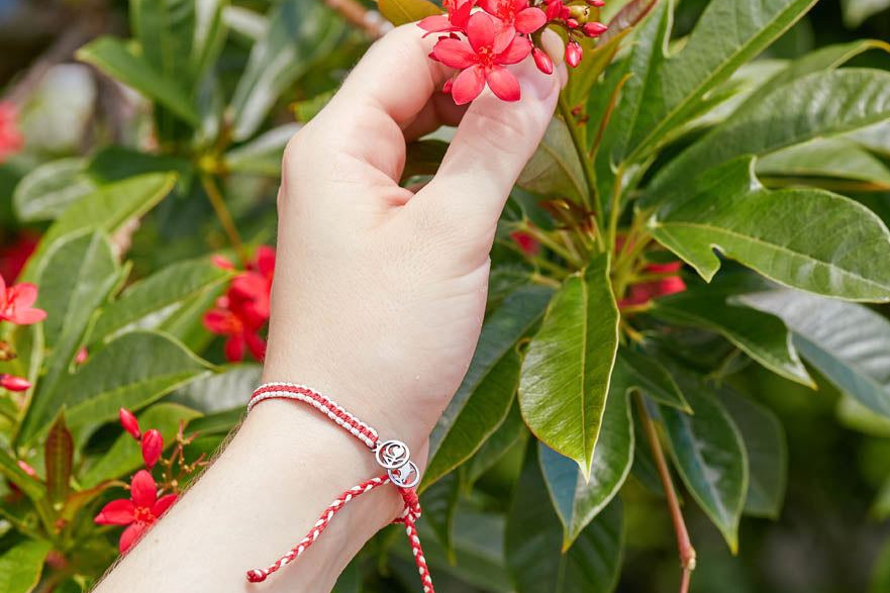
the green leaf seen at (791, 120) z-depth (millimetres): 462
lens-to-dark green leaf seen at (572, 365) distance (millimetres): 411
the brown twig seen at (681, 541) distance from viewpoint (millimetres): 425
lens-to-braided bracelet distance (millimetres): 397
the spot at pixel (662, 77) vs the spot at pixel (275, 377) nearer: spot at pixel (275, 377)
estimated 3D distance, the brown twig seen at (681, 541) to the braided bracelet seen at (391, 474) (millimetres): 92
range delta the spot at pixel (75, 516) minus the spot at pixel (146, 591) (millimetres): 97
